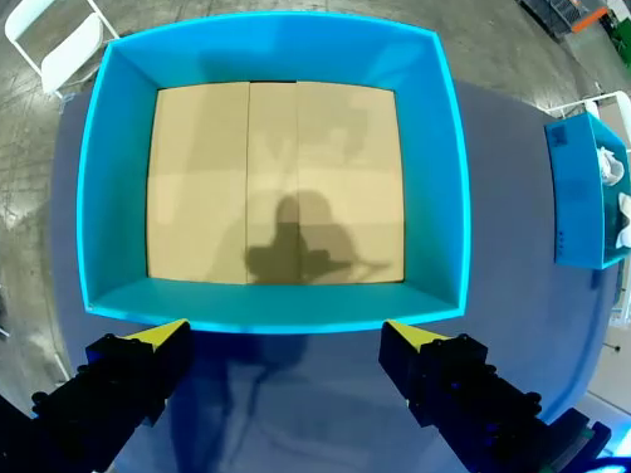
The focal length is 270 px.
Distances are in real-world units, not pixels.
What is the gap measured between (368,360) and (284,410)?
154 mm

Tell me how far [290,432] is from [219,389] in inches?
5.63

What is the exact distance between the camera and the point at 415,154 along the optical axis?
0.309 m

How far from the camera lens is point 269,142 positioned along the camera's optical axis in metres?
0.327

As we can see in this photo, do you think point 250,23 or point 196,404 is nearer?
point 250,23

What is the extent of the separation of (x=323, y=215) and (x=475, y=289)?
0.938 feet

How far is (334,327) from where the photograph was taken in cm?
20.8

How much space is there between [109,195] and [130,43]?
6.98 inches

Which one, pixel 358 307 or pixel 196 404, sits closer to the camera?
pixel 358 307

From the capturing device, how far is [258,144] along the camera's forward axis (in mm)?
326

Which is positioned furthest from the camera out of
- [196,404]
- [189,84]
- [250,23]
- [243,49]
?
[196,404]

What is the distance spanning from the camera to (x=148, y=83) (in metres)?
0.270

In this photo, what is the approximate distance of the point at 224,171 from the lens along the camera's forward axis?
322 mm

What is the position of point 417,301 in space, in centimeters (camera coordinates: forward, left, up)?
(25.7, -10.7, -6.7)

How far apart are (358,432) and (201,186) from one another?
470 millimetres

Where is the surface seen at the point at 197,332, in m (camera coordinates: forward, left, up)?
(0.331, 0.162, -0.138)

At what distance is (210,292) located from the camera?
28.1cm

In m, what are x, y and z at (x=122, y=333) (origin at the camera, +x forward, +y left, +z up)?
(0.317, 0.297, -0.160)

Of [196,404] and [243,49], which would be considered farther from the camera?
[196,404]

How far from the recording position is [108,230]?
22.3 centimetres

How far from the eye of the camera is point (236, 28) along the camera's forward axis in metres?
0.203

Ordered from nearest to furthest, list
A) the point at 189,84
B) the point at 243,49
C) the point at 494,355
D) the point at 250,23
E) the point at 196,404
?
the point at 250,23
the point at 243,49
the point at 189,84
the point at 196,404
the point at 494,355

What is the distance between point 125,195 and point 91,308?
143mm
